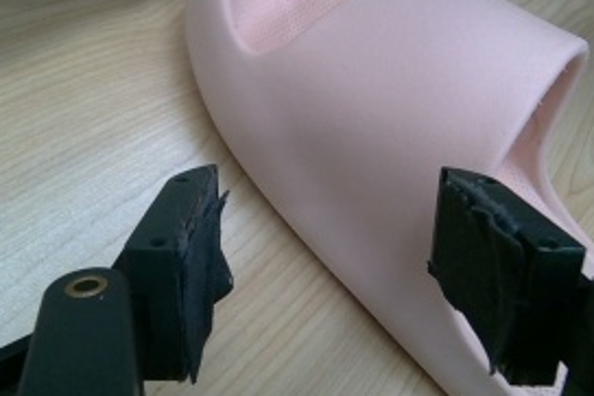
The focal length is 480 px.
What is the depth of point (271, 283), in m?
0.17
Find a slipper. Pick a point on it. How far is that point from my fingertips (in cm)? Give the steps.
Where the fingertips would meet: at (324, 205), depth ≈ 11.2 cm
Slipper: at (378, 77), depth ≈ 14.7 cm
Forward = object depth - fingertip depth = 14.7 - 11.2 = 3.5 cm
Right of the fingertips ≈ 2.0 cm
Down from the fingertips ≈ -3.9 cm
Straight-line distance = sqrt(forward^2 + right^2 + down^2) = sqrt(3.5^2 + 2.0^2 + (-3.9)^2) = 5.6 cm
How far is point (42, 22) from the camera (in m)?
0.17
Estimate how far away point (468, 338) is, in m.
0.15
